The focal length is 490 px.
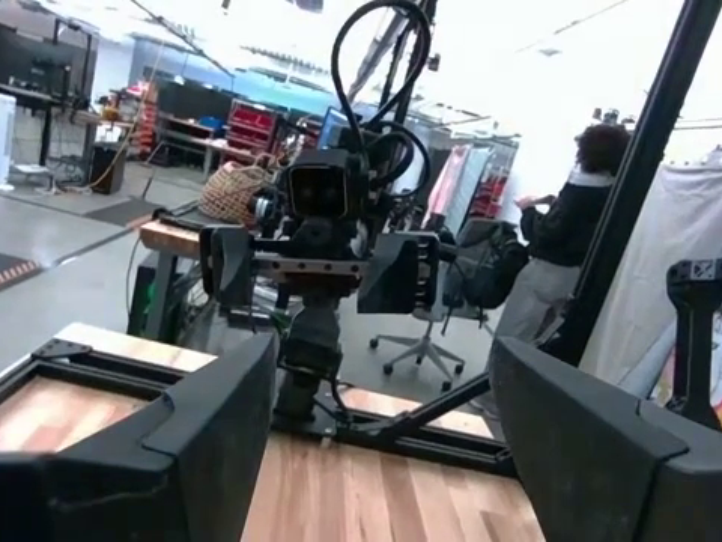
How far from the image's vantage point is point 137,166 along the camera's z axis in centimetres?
559.8

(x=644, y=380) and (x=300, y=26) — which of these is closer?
(x=644, y=380)

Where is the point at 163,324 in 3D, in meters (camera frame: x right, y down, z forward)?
(-0.793, 0.214, 1.922)

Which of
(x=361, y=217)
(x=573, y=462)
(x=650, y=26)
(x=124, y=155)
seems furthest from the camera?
(x=124, y=155)

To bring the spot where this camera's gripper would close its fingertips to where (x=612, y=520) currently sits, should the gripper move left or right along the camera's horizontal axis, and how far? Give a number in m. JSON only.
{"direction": "right", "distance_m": 0.028}

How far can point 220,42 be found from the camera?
203.21 inches

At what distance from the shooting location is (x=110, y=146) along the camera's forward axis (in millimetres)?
5228

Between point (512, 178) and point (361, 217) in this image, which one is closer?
point (361, 217)

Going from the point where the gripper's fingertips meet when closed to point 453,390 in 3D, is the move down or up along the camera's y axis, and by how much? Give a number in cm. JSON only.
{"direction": "down", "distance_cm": 15.7}

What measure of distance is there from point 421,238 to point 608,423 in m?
0.347

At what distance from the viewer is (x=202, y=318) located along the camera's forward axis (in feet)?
8.511

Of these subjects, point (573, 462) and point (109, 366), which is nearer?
point (573, 462)

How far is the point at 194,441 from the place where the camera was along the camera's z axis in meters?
0.061

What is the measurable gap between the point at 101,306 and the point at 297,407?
2.622 metres

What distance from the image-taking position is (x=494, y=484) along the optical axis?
0.717m

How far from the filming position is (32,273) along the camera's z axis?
9.934ft

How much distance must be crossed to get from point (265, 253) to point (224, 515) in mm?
330

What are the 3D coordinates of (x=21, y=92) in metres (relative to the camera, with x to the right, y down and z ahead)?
(-3.414, -1.794, 4.767)

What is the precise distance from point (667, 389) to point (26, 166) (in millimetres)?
5743

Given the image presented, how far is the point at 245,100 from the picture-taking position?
5.332 meters

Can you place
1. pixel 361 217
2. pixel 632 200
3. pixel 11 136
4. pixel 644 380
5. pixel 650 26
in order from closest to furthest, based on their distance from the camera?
pixel 361 217 < pixel 632 200 < pixel 644 380 < pixel 650 26 < pixel 11 136

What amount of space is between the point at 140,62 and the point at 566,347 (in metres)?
5.693

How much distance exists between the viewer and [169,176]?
5.582 meters

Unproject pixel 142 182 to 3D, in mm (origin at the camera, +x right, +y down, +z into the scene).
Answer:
(-2547, -1023, 5578)

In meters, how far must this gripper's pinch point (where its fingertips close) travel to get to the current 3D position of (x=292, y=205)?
0.274

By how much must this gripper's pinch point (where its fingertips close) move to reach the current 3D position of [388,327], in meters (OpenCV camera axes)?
(0.203, 0.414, 3.655)

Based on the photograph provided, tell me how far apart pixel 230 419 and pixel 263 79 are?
572.0 centimetres
